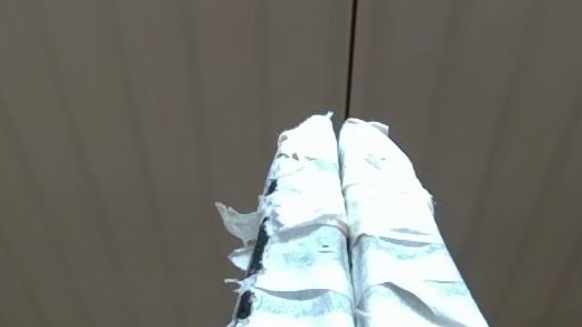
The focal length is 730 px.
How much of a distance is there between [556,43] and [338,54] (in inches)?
5.02

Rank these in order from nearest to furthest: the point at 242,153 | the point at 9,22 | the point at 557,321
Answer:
1. the point at 9,22
2. the point at 242,153
3. the point at 557,321

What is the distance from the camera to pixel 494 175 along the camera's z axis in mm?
522

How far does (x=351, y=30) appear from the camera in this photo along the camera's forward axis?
0.433m

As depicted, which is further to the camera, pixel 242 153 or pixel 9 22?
pixel 242 153

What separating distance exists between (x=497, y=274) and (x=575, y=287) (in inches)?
2.83

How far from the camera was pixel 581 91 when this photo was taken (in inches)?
18.12

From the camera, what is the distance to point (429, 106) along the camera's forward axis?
0.474m

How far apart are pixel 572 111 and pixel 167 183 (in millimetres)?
283

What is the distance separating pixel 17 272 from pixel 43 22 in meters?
0.292

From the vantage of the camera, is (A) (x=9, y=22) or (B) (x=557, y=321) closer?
(A) (x=9, y=22)

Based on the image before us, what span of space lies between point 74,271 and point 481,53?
393mm

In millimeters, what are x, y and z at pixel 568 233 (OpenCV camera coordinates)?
(215, 55, 569)

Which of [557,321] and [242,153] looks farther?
[557,321]

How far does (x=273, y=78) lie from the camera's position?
0.459m

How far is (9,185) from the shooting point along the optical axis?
0.546m

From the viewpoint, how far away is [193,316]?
686 millimetres

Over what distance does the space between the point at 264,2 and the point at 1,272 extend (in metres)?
0.379

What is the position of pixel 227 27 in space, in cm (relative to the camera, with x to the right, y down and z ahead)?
(-3.7, -7.9, 42.9)

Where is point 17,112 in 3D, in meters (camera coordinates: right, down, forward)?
(-0.183, -0.034, 0.487)

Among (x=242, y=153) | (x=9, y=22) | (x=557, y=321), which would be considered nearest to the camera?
(x=9, y=22)

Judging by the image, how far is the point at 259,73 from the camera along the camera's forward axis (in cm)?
45.6

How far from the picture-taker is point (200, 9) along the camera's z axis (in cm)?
42.0
